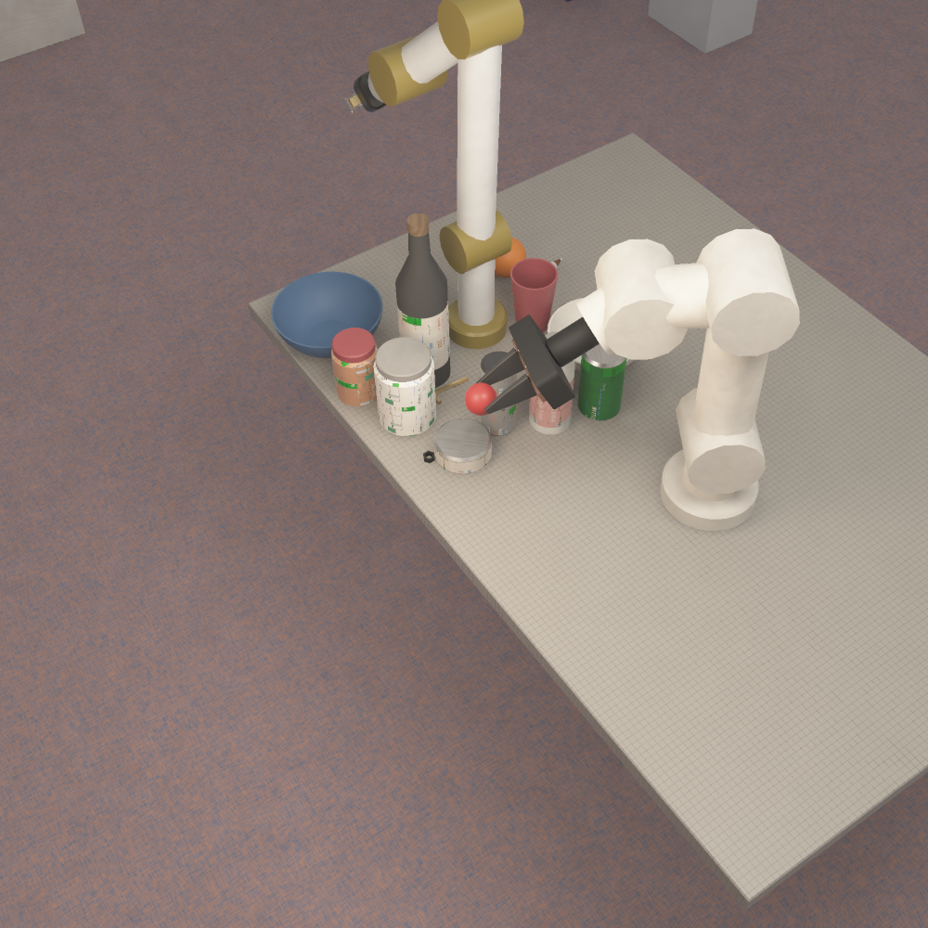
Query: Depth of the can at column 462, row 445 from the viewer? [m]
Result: 1.78
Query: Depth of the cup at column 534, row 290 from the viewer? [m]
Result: 1.89
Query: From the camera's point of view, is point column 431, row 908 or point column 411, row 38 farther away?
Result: point column 431, row 908
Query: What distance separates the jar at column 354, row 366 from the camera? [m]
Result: 1.81
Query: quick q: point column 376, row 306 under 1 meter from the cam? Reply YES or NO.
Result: NO
